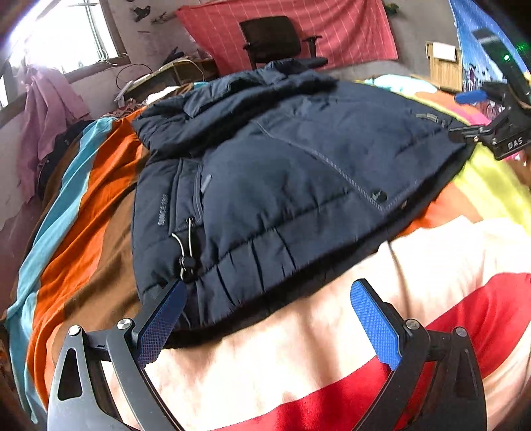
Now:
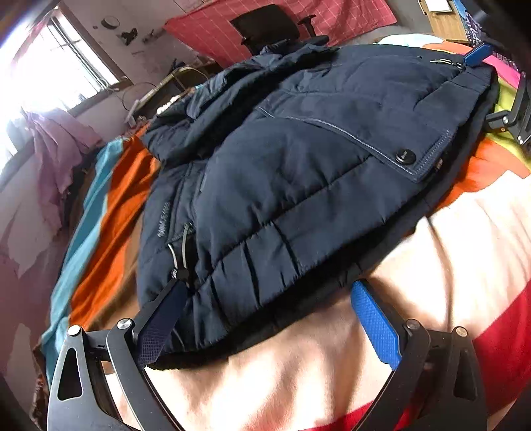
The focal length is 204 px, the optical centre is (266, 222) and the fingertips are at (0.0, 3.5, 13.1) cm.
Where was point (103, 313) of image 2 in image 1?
[81, 293]
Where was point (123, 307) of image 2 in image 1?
[105, 290]
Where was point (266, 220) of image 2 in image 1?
[270, 226]
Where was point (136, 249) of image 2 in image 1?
[120, 232]
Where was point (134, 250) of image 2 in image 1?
[117, 233]
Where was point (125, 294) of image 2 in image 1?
[108, 276]
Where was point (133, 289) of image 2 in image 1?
[117, 273]
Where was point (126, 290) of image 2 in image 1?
[109, 272]
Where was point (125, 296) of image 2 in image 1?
[108, 279]
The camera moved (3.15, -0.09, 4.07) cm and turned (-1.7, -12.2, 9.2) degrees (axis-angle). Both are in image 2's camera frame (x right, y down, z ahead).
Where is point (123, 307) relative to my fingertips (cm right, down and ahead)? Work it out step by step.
Same point in image 1: (105, 290)
Lens distortion: significant, but it mostly cancels in the depth
With the camera's turn undone = (105, 290) rotated by (1.7, 12.2, -9.2) degrees = (177, 294)
Parallax in x = 177 - 123 = 54 px
Pixels from centre = 177 - 266 = -89 px
Depth = (focal length * move right - pixels from centre * move ahead) / parallax = (204 * 3.15 - (-89) * 4.07) / 54 = (642.6 - (-362.23)) / 54 = 1004.83 / 54 = 18.6 cm
Right of the camera ≈ -17.4 cm
Down from the camera ≈ 10.5 cm
Offset = (right, down, depth) - fingertips = (-17.4, 10.5, 18.6) - (0.0, 3.5, 13.1) = (-17.4, 7.0, 5.5) cm
Between the fingers? no
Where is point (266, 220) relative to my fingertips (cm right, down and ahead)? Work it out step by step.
Same point in image 1: (270, 226)
Lens distortion: small
With the camera's turn undone = (270, 226) rotated by (1.7, 12.2, -9.2) degrees = (314, 216)
Parallax in x = 314 - 266 = 48 px
Pixels from centre = 314 - 266 = 48 px
Depth = (focal length * move right - pixels from centre * move ahead) / parallax = (204 * 3.15 - 48 * 4.07) / 48 = (642.6 - 195.36) / 48 = 447.24 / 48 = 9.3 cm
Right of the camera = (x - centre x) * depth / focal length = (266 - 266) * 9.3 / 204 = 0.0 cm
Down from the camera = (y - centre y) * depth / focal length = (220 - 222) * 9.3 / 204 = -0.1 cm
Offset = (right, down, depth) - fingertips = (0.0, -0.1, 9.3) - (0.0, 3.5, 13.1) = (0.0, -3.6, -3.8) cm
Between the fingers? no
